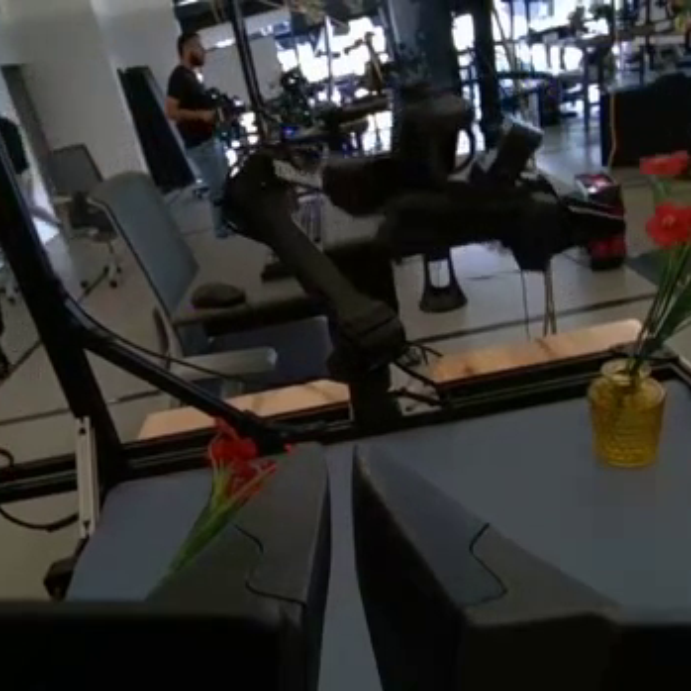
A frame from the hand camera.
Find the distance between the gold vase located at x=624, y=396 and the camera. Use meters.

Approximately 0.649 m.

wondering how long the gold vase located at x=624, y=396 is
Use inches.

Approximately 4.4 in.

